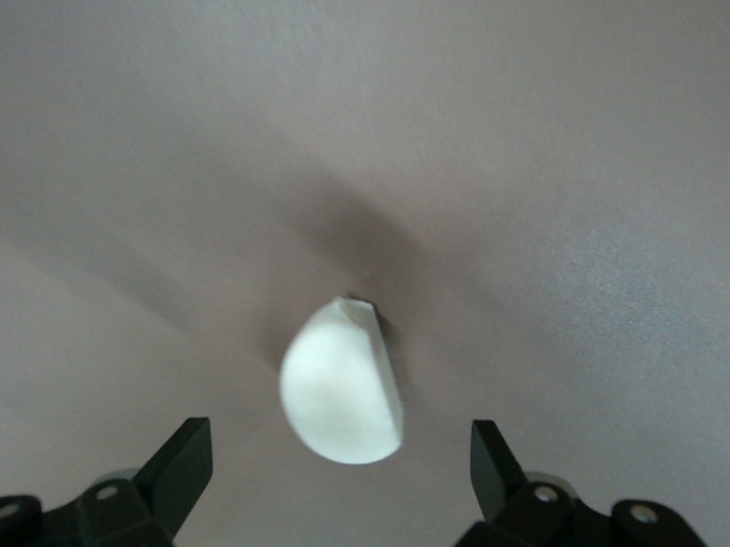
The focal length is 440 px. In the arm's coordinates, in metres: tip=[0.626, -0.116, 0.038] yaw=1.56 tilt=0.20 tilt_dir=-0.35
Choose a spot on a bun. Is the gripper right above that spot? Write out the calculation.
Bun: pixel (342, 382)
Where the gripper would land: (343, 433)
Gap right in the picture ≈ 0.001 m
Gap up in the picture ≈ 0.022 m
Picture right, in the arm's axes = (cos(yaw), sin(yaw)) = (cos(1.56), sin(1.56)) = (0.011, 1.000)
Picture up, in the arm's axes = (-sin(yaw), cos(yaw)) = (-1.000, 0.011)
Move = gap right × picture right + gap up × picture up = 0.001 × (0.011, 1.000) + 0.022 × (-1.000, 0.011) = (-0.022, 0.001) m
Goal = tip + move = (0.626, -0.116) + (-0.022, 0.001) = (0.604, -0.115) m
Length of the move = √((-0.022)² + 0.001²) = 0.022 m
Lined up (within 0.02 m)? 0.022 ≥ 0.02, so no
